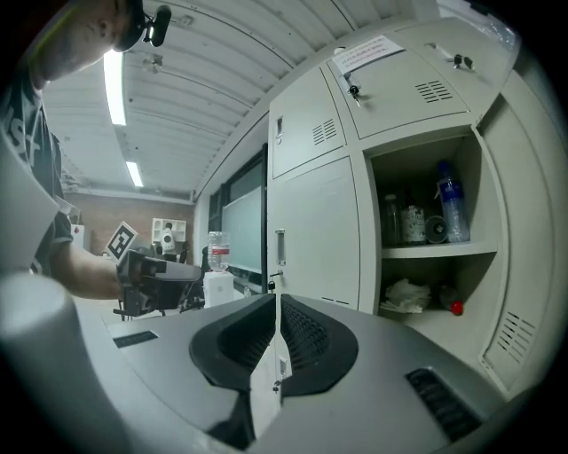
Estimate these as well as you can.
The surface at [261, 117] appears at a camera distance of 1359 millimeters.
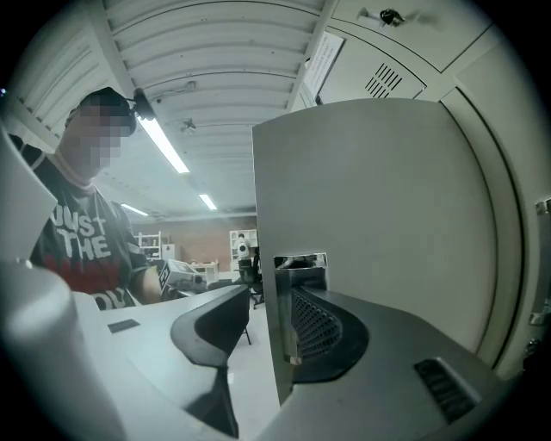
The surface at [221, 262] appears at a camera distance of 4614 millimeters.
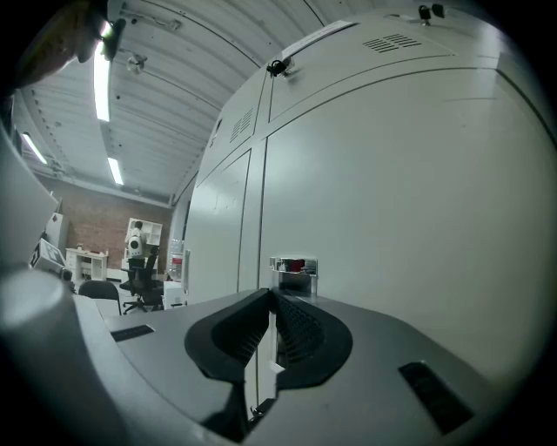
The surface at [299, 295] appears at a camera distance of 93 millimeters.
